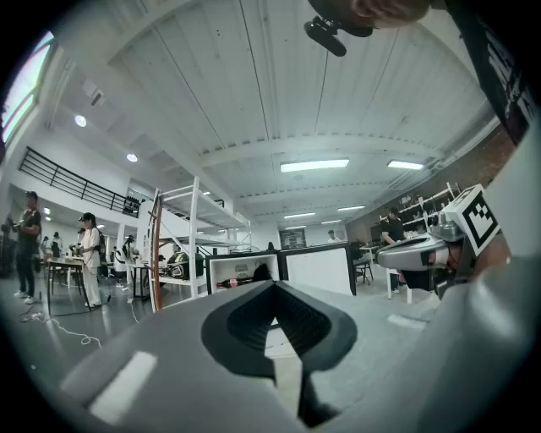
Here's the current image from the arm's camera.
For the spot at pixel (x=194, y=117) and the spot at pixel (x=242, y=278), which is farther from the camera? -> spot at pixel (x=194, y=117)
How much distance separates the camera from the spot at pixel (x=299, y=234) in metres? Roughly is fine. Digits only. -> 4.9
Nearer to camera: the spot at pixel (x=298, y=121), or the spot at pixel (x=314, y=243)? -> spot at pixel (x=298, y=121)
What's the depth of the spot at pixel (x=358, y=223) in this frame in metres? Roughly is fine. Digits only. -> 4.9
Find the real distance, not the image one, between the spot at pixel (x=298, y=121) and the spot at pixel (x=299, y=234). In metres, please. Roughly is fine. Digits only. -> 4.0
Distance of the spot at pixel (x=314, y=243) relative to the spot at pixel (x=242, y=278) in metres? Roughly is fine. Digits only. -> 4.5
